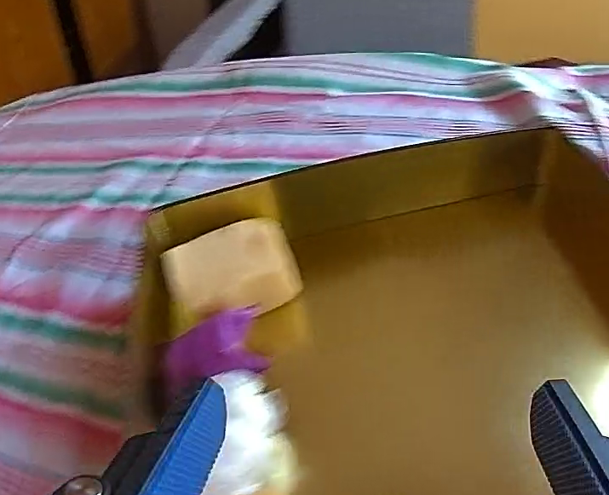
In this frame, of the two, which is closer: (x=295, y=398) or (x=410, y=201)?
(x=295, y=398)

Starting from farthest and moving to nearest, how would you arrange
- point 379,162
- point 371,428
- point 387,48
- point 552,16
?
1. point 387,48
2. point 552,16
3. point 379,162
4. point 371,428

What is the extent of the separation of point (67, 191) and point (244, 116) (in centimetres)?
18.2

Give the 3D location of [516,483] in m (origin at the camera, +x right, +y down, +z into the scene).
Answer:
(0.093, 0.108, 0.206)

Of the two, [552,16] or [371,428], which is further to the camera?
[552,16]

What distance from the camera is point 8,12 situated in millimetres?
839

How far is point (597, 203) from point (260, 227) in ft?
0.676

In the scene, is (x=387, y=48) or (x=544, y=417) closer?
(x=544, y=417)

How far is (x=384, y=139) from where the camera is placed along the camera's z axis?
1.395 feet

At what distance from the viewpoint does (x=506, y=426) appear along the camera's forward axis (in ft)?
0.749

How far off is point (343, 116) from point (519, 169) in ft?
0.591

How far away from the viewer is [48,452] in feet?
0.832

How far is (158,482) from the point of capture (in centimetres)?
8.2

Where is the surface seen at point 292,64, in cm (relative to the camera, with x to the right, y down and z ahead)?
(-1.5, -18.7, 51.6)

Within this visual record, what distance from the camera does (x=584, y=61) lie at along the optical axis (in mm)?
861

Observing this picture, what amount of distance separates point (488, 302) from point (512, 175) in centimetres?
10.5

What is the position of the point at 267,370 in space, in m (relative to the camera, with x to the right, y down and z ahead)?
(-0.020, 0.066, 0.276)

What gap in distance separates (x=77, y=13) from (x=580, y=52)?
3.484 ft

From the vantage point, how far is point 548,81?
0.516 meters

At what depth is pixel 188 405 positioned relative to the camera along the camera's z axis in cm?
10.6

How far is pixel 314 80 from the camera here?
50.3 centimetres

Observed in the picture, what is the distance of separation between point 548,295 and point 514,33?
777 mm

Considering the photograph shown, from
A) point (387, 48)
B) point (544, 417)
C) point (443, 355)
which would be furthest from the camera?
point (387, 48)
